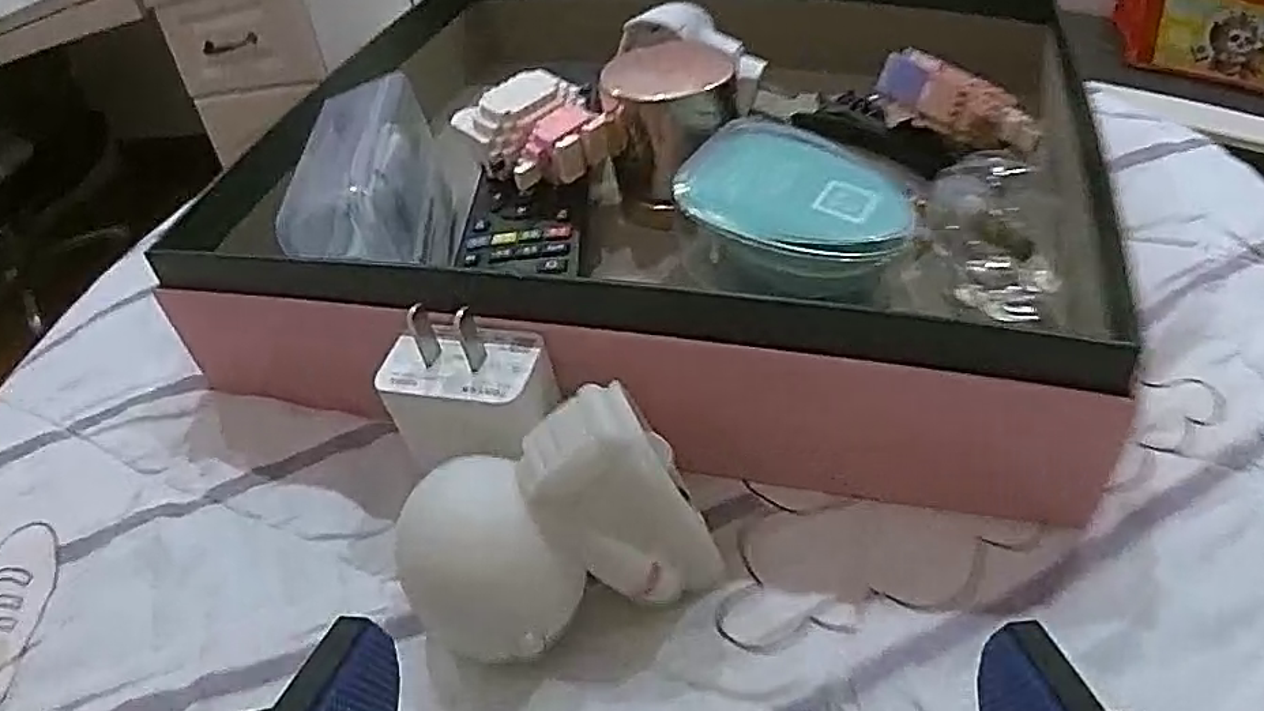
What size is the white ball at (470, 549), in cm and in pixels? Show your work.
Physical span: about 4.5 cm
Opposite edges: (423, 479), (540, 652)
Span in the image = sqrt((540 - 423)^2 + (652 - 479)^2) = 209 px
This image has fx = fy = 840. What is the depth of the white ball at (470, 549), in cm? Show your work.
Depth = focal length * physical span / span in the image = 840 * 4.5 / 209 = 18.1 cm
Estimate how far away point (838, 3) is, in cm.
33.2
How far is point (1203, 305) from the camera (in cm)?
23.8
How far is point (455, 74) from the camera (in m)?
0.374
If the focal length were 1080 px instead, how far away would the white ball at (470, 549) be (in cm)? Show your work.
Depth = focal length * physical span / span in the image = 1080 * 4.5 / 209 = 23.3 cm
